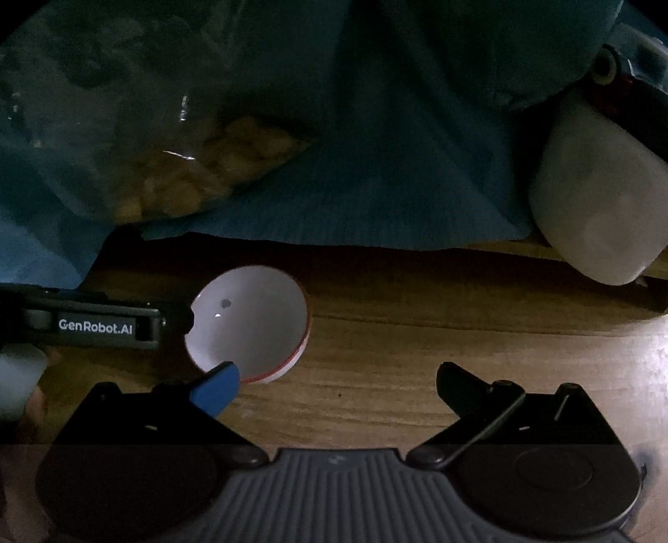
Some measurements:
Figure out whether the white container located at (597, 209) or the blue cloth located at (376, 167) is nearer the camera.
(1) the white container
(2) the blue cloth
(1) the white container

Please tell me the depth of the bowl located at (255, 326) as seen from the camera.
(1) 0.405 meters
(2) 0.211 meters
(2) 0.211 meters

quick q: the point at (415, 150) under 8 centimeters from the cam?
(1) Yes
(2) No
(2) No

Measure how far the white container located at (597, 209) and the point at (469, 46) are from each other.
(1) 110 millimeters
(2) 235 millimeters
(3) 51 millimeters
(1) 110 millimeters

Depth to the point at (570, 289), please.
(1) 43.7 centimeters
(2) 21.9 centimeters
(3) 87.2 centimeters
(2) 21.9 centimeters

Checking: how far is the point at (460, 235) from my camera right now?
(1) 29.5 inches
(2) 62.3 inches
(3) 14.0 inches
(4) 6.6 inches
(4) 6.6 inches

